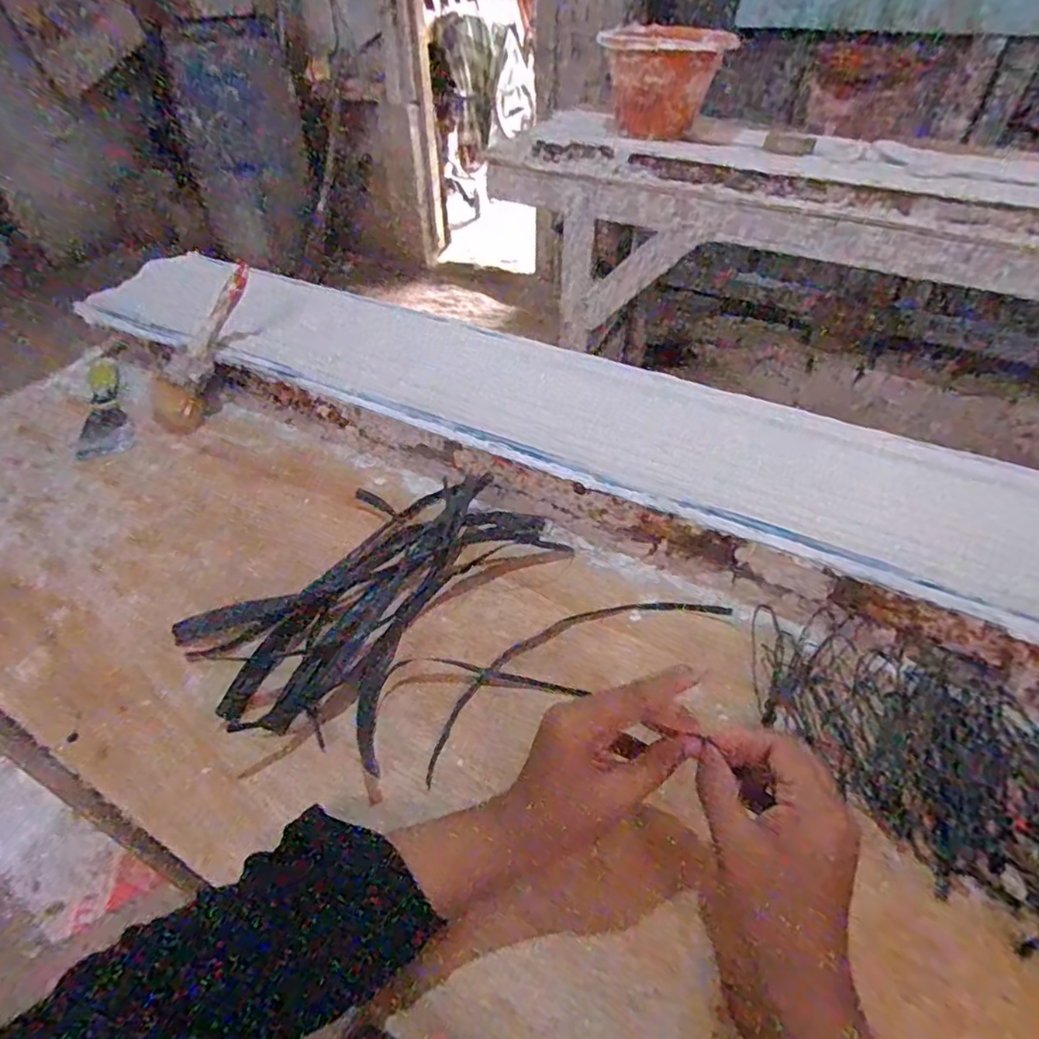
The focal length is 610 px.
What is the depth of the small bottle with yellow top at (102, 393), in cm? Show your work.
Endpoints: (118, 341), (101, 454)
True size ~ 13.8 cm
Size in the image = sqrt((118 - 101)**2 + (454 - 341)**2) = 114 px
Distance from the camera = focal length * true size / size in the image = 610 * 13.8 / 114 = 73.8 cm
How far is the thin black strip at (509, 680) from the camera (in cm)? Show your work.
Endpoints: (427, 787), (733, 610)
True size ~ 27.4 cm
Size in the image = sqrt((733 - 427)**2 + (787 - 610)**2) = 354 px
Distance from the camera = focal length * true size / size in the image = 610 * 27.4 / 354 = 47.2 cm
